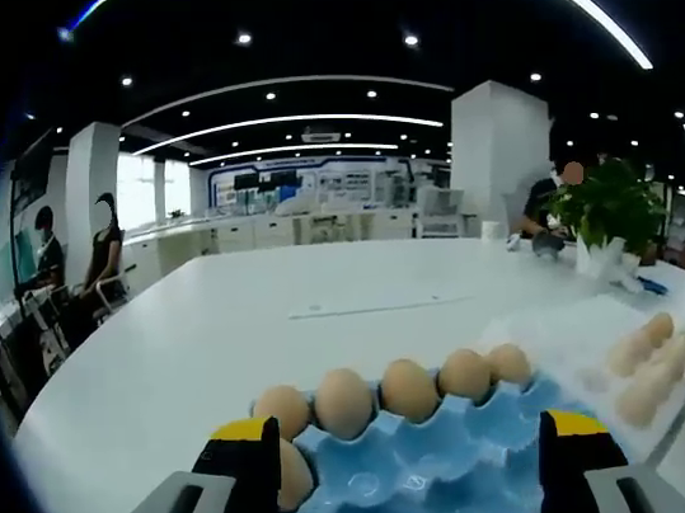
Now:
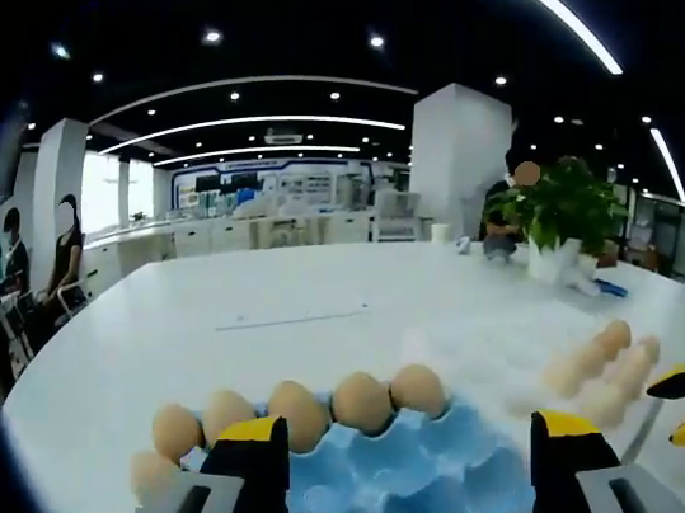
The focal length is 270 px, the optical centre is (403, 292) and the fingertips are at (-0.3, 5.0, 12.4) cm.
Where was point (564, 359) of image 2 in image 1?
[616, 346]
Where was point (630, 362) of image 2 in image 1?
[674, 349]
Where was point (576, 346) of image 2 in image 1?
[625, 334]
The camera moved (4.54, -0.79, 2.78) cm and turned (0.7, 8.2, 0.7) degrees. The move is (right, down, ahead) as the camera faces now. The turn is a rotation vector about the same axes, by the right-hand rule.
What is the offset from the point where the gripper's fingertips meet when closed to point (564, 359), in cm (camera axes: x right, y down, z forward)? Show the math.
In image 1: (616, 346)
Lens distortion: too large to triangulate
Estimated depth ≈ 21.3 cm
Right of the camera ≈ 15.0 cm
Down from the camera ≈ 6.3 cm
From the fingertips = (right, down, depth) - fingertips = (15.0, 6.3, 21.3) - (-0.3, 5.0, 12.4) = (15.3, 1.3, 8.9) cm
If I closed now, would that point be between the fingertips? no
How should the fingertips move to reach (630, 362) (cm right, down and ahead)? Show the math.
In image 1: (674, 349)
Lens distortion: too large to triangulate
Estimated depth ≈ 20.7 cm
Right of the camera ≈ 24.6 cm
Down from the camera ≈ 7.6 cm
From the fingertips = (right, down, depth) - fingertips = (24.6, 7.6, 20.7) - (-0.3, 5.0, 12.4) = (24.9, 2.6, 8.3) cm
If I closed now, would that point be between the fingertips? no
